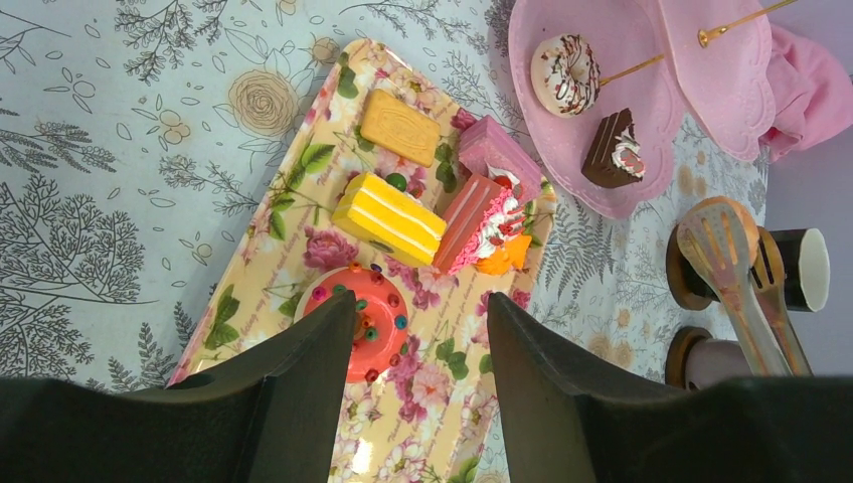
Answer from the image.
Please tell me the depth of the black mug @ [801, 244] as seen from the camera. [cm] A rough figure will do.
roughly 40 centimeters

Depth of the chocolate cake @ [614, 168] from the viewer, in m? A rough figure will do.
roughly 0.39 meters

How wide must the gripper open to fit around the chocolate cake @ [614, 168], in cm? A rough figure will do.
roughly 4 centimeters

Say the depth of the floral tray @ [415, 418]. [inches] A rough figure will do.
roughly 12 inches

